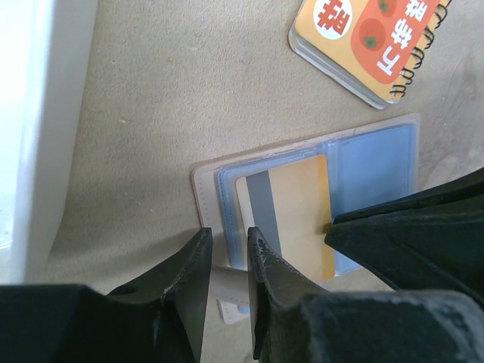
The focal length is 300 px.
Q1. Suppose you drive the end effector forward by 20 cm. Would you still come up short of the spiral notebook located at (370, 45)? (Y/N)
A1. N

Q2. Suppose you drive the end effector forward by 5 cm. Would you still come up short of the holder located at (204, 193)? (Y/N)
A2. N

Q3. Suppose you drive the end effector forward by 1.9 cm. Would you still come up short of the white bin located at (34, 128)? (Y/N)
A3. N

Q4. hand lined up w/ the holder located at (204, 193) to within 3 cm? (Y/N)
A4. Y

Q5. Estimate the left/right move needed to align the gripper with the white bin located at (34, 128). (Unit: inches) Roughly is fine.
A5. 3 in left, more or less.

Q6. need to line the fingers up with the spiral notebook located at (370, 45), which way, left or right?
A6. Right, as far as I can tell.

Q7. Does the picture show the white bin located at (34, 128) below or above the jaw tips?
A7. The white bin located at (34, 128) appears above the jaw tips in the picture.

